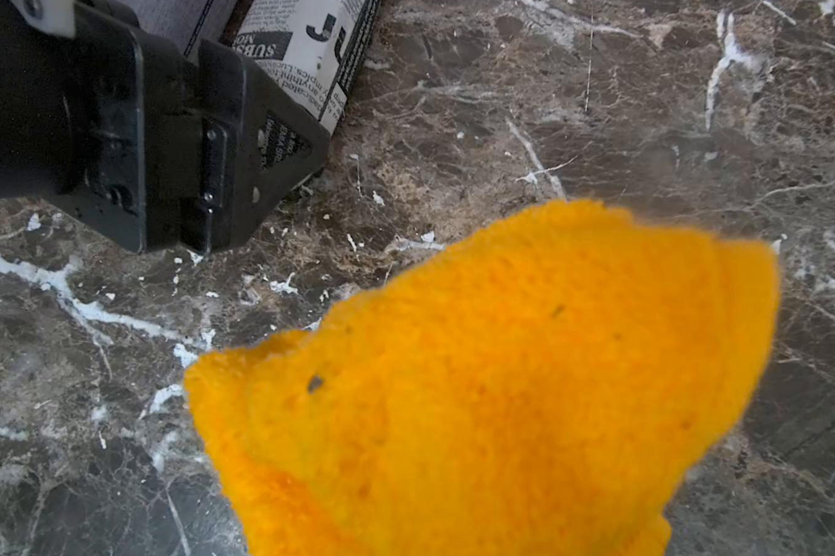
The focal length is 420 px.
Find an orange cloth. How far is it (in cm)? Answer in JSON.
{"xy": [455, 448], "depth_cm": 6.3}
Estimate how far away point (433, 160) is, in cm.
23.2
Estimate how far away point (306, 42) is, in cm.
20.8
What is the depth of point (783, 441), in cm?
19.0
